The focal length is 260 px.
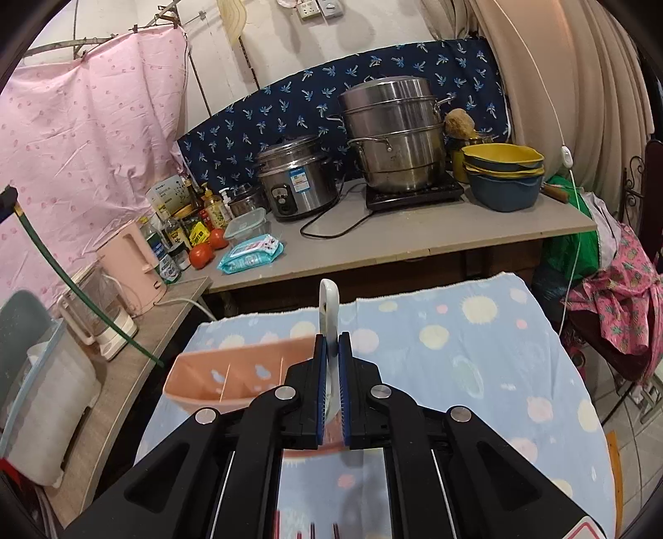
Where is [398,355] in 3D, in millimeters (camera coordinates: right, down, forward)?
(92, 109, 348)

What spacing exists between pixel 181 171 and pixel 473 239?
128.1cm

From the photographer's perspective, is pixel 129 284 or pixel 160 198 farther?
pixel 160 198

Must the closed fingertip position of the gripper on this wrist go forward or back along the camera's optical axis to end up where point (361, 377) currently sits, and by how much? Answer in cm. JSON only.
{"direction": "back", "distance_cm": 4.6}

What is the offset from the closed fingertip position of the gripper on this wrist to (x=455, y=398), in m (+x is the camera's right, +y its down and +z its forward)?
(0.149, 0.111, 0.137)

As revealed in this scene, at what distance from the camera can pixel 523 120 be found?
1.999ft

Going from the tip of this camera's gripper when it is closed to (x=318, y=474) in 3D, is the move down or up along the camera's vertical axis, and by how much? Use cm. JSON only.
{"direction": "down", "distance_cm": 18.9}

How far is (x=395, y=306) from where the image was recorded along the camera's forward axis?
43.2 centimetres

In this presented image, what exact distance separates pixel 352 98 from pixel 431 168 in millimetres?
288

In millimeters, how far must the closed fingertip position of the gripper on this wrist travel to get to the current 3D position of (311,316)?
343

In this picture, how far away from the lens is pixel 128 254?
54.3 centimetres

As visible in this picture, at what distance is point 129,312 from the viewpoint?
58.3 centimetres

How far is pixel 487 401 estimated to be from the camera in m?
0.245

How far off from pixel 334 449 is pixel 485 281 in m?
0.379

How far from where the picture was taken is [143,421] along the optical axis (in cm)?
35.3

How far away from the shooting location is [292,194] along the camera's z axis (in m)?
0.778

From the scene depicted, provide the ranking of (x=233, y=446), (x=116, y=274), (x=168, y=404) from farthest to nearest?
1. (x=116, y=274)
2. (x=168, y=404)
3. (x=233, y=446)

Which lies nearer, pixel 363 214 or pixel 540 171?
pixel 540 171

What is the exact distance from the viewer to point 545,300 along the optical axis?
70.6cm

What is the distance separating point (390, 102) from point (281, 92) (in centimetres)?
55.0

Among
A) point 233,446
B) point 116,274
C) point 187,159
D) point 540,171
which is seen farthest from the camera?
point 187,159

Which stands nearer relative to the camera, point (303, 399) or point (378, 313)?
point (303, 399)

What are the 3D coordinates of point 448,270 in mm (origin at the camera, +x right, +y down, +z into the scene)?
(319, -24, 662)

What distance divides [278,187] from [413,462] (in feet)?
2.701

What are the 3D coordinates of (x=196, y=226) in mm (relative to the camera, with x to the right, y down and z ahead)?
(-549, -209, 912)

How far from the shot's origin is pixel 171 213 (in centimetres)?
94.4

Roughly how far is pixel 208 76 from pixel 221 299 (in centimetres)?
108.2
